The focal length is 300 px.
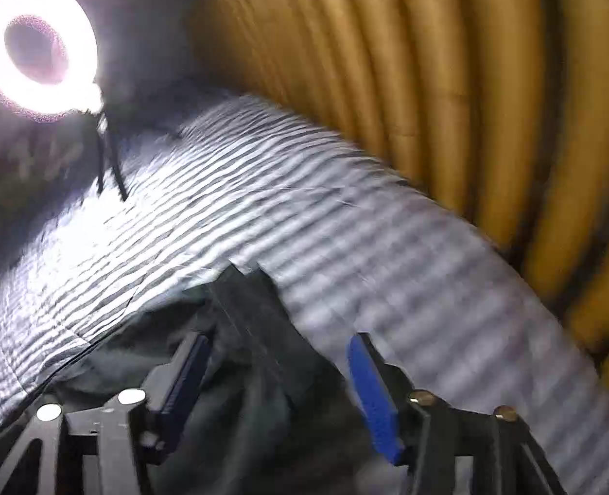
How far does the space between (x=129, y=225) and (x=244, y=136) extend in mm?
209

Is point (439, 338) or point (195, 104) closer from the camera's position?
point (439, 338)

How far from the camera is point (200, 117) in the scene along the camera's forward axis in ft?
1.843

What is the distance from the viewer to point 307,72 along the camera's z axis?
0.320 m

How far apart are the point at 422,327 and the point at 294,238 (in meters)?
0.124

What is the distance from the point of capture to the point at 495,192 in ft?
0.581

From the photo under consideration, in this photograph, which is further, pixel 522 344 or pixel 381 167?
pixel 381 167

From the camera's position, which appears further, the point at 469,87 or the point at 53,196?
the point at 53,196

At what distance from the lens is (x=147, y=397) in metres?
0.066

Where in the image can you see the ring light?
[41, 51]

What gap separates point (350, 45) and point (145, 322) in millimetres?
292

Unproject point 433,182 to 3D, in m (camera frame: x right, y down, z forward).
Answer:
(0.111, -0.056, 0.237)

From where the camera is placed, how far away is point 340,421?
0.462 feet

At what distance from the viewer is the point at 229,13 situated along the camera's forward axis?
0.400 meters

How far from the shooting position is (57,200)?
0.656m

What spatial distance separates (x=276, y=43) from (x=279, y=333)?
0.368m

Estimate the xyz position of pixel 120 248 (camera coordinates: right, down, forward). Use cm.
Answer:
(-23.3, 0.0, 33.0)

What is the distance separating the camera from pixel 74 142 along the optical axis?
944 millimetres
